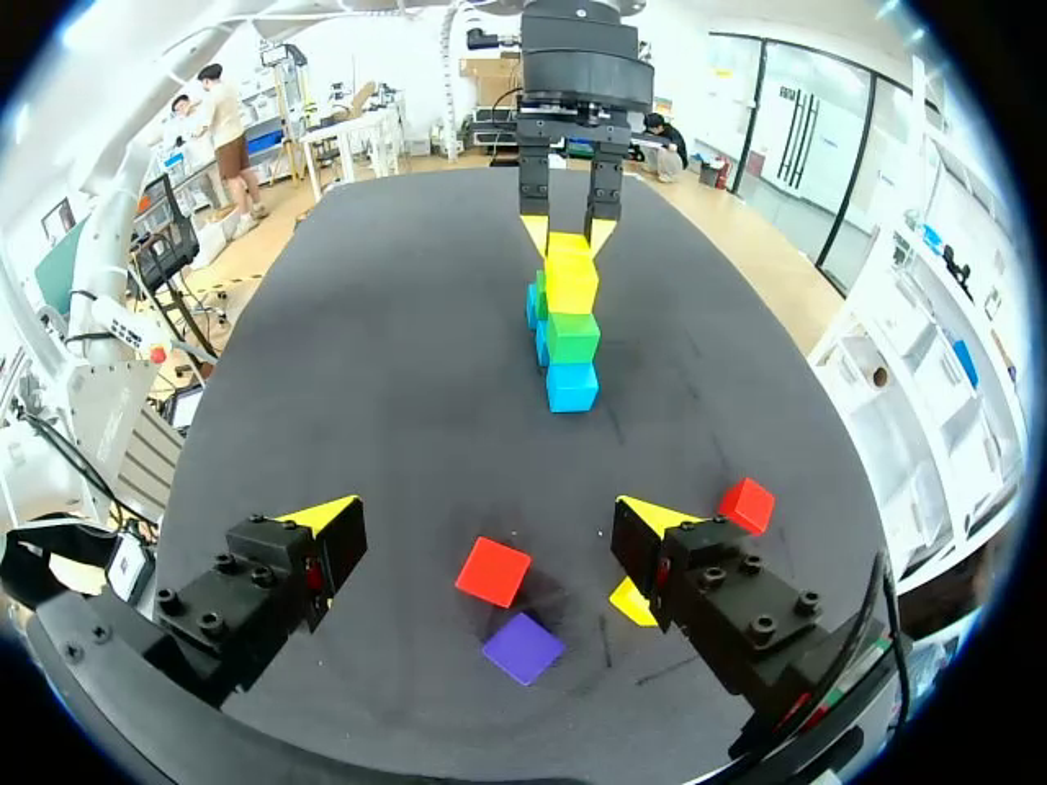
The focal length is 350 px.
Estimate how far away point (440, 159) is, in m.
3.056
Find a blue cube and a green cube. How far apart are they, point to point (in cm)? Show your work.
Blue cube: at (573, 385), depth ~ 23.5 cm
Green cube: at (573, 331), depth ~ 22.5 cm
Offset in the image plane ~ 3.6 cm
Depth offset = 23.5 - 22.5 = 1.0 cm
Straight-line distance = sqrt(offset in the image plane**2 + depth offset**2) = sqrt(3.6**2 + 1.0**2) = 3.7 cm
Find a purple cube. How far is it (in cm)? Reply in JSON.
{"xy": [521, 646], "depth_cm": 13.0}
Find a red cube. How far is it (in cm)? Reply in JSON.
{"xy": [493, 573], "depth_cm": 15.6}
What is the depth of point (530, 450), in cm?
23.6
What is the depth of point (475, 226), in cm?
44.4
